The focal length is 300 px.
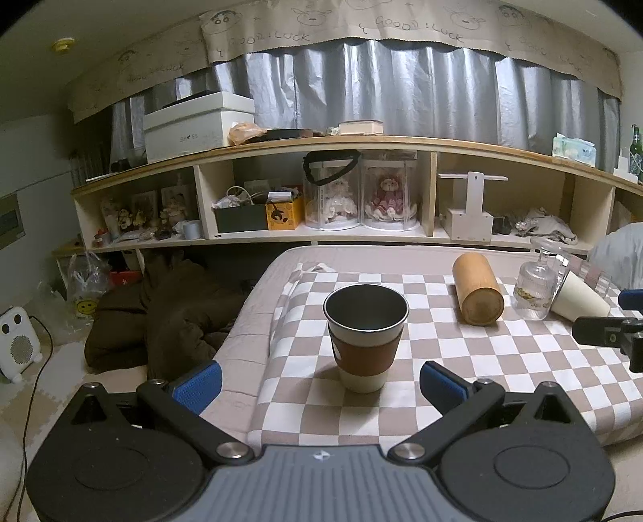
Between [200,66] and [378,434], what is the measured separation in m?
1.315

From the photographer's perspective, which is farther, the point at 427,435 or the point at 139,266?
the point at 139,266

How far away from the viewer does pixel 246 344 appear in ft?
1.625

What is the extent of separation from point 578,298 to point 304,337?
44.0cm

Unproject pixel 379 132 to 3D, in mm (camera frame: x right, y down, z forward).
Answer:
(164, -451, 755)

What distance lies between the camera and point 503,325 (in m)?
0.396

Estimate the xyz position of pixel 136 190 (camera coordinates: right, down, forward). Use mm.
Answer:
(-844, -459, 1120)

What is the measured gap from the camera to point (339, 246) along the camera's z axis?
0.813 metres

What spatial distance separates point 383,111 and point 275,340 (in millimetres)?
897

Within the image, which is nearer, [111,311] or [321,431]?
[321,431]

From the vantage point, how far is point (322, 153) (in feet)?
2.670

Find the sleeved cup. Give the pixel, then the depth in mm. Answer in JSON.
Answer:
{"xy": [366, 335], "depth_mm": 263}

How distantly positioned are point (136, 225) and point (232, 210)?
532 millimetres

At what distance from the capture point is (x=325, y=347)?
0.387 m

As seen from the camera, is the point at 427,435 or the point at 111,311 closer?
the point at 427,435

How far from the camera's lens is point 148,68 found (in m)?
0.870

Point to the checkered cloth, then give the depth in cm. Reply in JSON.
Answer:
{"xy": [502, 353], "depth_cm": 34.7}

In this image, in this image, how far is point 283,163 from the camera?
1.018m

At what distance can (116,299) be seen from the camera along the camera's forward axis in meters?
0.844
